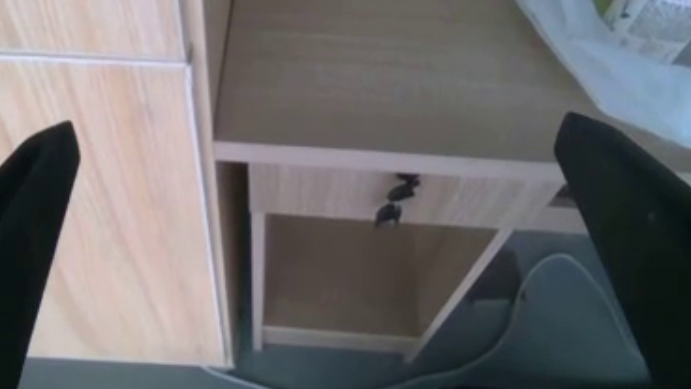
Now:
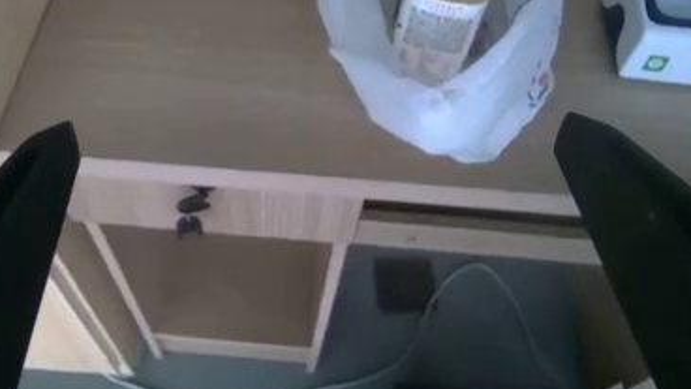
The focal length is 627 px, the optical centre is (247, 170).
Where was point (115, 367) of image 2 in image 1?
[225, 358]
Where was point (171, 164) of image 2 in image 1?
[398, 152]
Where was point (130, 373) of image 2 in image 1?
[231, 364]
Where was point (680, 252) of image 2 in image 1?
on the gripper
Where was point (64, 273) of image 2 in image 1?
[220, 265]
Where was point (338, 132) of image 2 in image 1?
[548, 121]
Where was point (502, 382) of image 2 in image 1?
[596, 368]
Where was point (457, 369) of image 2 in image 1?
[551, 356]
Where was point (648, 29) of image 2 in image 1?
out of view
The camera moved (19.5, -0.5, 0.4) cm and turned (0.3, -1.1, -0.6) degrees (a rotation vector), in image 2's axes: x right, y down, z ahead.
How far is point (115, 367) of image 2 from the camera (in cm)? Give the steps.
Match in image 1: (225, 358)
Lens distortion: small
Corrected for the turn = (225, 358) rotated by (-0.3, 1.1, 0.6) degrees = (235, 361)
Parallax in x = 235 - 115 = 120 px
Pixels from centre = 235 - 247 = -12 px
Depth = (focal length * move right - pixels from centre * move ahead) / parallax = (627 * 19.5 - (-12) * 0.4) / 120 = (12226.5 - (-4.8)) / 120 = 12231.3 / 120 = 101.9 cm
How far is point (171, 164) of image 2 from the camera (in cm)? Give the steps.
Match in image 1: (398, 152)
Lens distortion: small
Corrected for the turn = (398, 152) rotated by (-0.3, 1.1, 0.6) degrees = (411, 157)
Parallax in x = 411 - 171 = 240 px
Pixels from centre = 411 - 247 = 164 px
Depth = (focal length * move right - pixels from centre * move ahead) / parallax = (627 * 19.5 - 164 * 0.4) / 240 = (12226.5 - 65.6) / 240 = 12160.9 / 240 = 50.7 cm
